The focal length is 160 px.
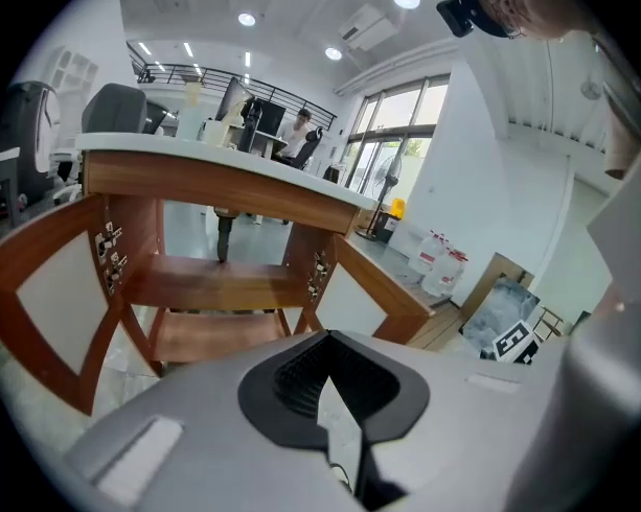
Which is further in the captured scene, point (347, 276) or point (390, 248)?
point (390, 248)

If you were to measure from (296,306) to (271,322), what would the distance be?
12.39 inches

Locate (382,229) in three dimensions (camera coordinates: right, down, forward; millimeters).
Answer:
(1116, -486, 2710)

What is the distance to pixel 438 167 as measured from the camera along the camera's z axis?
2066mm

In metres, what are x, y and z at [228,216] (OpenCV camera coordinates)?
(-0.237, -0.101, 0.368)

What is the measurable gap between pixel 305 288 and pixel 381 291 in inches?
11.55

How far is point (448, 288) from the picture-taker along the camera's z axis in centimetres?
160.0

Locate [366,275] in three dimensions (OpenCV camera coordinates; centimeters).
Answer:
(8.5, 3.6, 28.3)

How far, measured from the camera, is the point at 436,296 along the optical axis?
1499 millimetres

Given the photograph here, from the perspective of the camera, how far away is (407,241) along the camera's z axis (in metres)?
2.438

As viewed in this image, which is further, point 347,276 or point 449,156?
point 449,156

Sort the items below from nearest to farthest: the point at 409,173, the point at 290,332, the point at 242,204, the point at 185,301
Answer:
the point at 242,204 < the point at 185,301 < the point at 290,332 < the point at 409,173

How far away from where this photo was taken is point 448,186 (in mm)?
1955

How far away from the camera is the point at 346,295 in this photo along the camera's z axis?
33.0 cm

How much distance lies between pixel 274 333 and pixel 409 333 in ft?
1.985

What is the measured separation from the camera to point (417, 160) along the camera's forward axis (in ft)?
9.076

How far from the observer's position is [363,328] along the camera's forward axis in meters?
0.276

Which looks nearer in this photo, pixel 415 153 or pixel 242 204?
pixel 242 204

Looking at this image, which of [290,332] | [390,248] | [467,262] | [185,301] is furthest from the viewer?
[390,248]

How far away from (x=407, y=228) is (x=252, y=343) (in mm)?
2719

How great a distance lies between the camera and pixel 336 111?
481.6 centimetres

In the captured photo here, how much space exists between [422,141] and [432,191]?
61.32 inches

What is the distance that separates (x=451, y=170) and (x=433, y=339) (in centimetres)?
251.2
